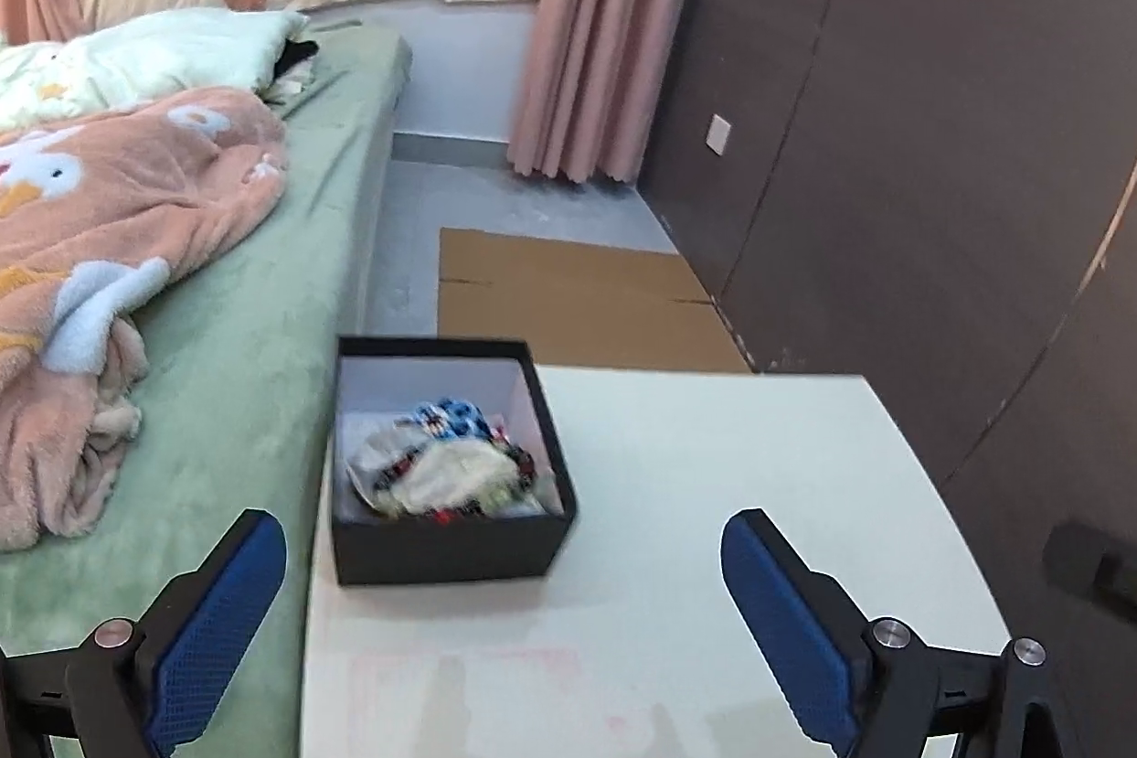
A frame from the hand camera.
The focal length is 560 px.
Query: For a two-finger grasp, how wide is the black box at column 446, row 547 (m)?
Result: 0.106 metres
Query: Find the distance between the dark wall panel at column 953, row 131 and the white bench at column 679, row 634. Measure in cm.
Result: 82.5 centimetres
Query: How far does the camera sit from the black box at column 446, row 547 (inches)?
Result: 8.9 inches
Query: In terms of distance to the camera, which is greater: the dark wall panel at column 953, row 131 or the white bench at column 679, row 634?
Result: The dark wall panel
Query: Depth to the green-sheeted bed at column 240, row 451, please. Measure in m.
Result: 0.291 metres
